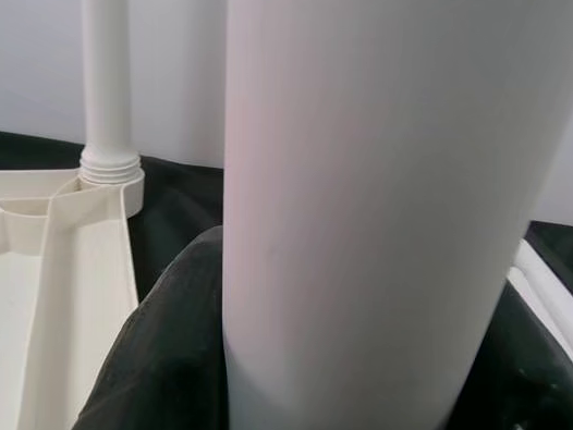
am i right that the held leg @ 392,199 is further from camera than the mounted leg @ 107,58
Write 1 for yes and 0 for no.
0

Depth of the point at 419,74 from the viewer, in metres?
0.046 m

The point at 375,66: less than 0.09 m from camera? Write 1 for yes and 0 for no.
1

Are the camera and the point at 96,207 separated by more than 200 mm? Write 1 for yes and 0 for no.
1

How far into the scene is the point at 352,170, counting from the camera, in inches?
2.0 in

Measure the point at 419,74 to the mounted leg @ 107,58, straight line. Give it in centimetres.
36.2 cm

